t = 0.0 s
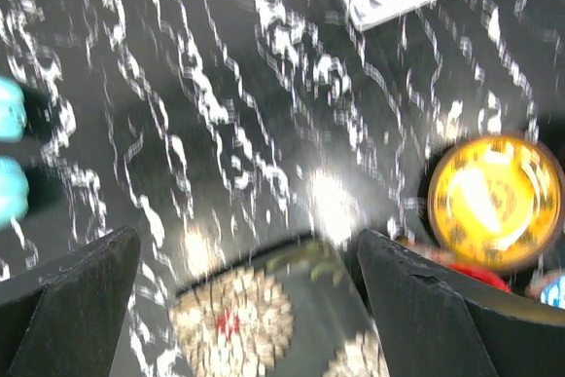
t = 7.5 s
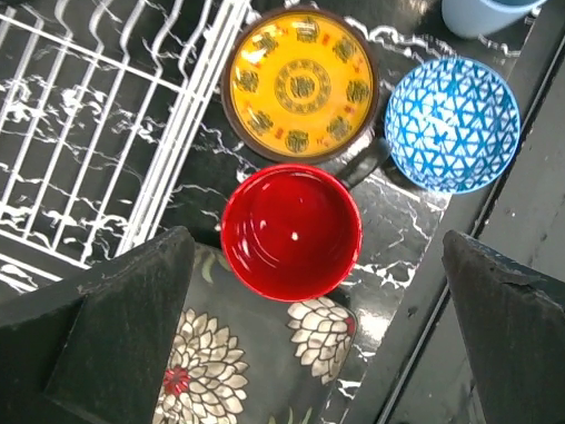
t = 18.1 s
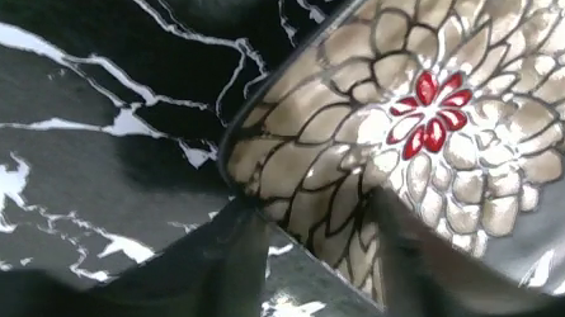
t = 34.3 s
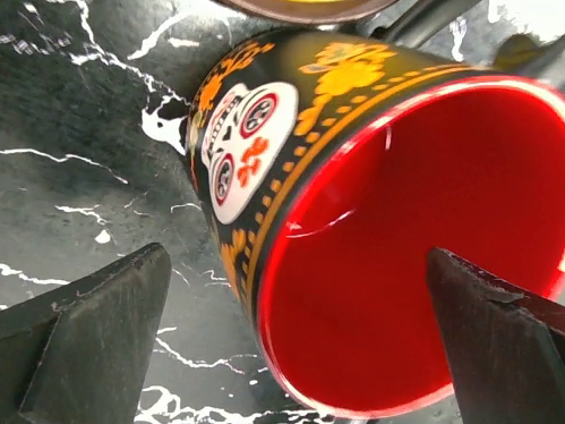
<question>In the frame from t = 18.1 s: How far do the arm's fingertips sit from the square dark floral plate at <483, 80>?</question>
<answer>Close to 5.8 centimeters.</answer>
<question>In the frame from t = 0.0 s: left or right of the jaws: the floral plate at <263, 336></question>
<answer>The answer is right.</answer>
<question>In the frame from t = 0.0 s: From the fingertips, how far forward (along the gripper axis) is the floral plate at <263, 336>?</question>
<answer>Approx. 5.9 centimeters.</answer>
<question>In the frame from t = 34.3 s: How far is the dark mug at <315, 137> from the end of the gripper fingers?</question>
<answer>The fingertips are 6.2 centimeters from the dark mug at <315, 137>.</answer>
